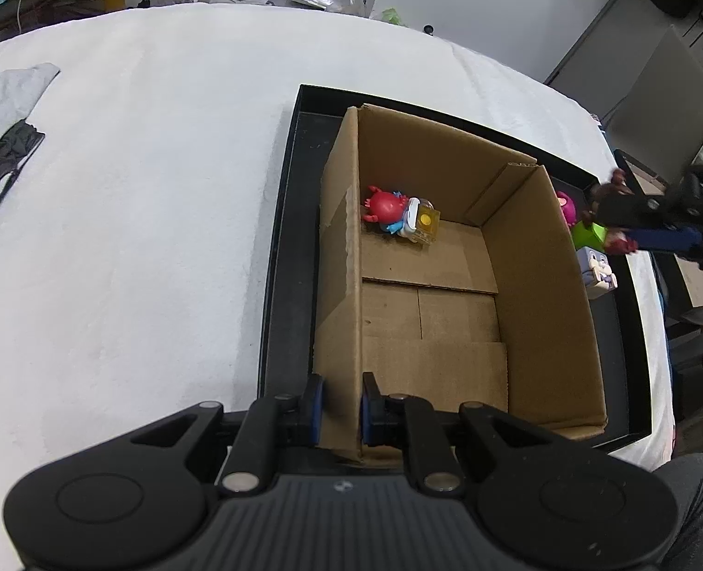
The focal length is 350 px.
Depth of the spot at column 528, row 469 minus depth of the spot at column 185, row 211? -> -20.0 cm
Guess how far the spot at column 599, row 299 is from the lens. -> 34.1 cm
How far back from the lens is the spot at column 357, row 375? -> 12.8 cm
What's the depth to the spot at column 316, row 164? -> 30.3 cm
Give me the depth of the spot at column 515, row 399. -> 23.1 cm
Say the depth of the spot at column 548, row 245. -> 21.9 cm
